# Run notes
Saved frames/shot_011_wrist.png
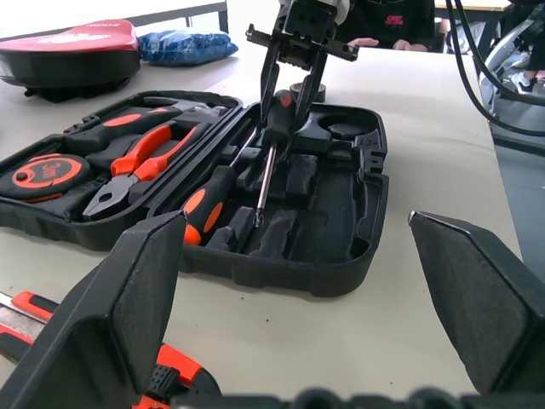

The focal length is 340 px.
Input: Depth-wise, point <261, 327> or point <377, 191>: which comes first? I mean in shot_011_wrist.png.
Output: Point <261, 327>
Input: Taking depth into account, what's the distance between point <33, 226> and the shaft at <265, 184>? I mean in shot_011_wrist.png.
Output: 15.5 cm
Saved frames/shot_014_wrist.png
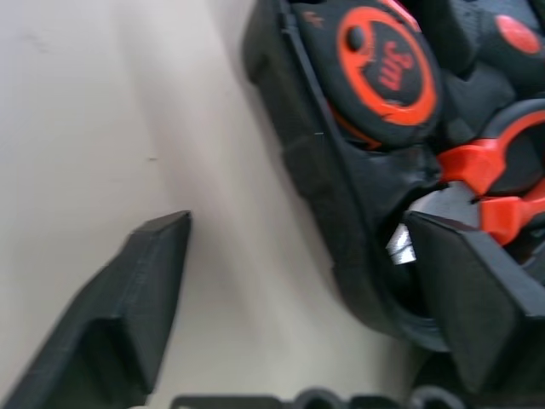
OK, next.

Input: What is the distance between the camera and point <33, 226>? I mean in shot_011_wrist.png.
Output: 21.7 cm
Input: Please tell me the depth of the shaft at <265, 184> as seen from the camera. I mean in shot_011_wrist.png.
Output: 23.3 cm
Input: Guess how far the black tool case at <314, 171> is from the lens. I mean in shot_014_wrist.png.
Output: 10.6 cm
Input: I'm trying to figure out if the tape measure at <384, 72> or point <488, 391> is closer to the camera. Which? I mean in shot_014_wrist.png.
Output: Point <488, 391>
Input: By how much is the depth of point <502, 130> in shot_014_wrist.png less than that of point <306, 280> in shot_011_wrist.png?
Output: 3.5 cm
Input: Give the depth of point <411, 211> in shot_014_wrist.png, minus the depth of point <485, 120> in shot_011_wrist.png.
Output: -27.8 cm
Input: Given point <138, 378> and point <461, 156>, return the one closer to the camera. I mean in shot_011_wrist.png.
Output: Point <138, 378>
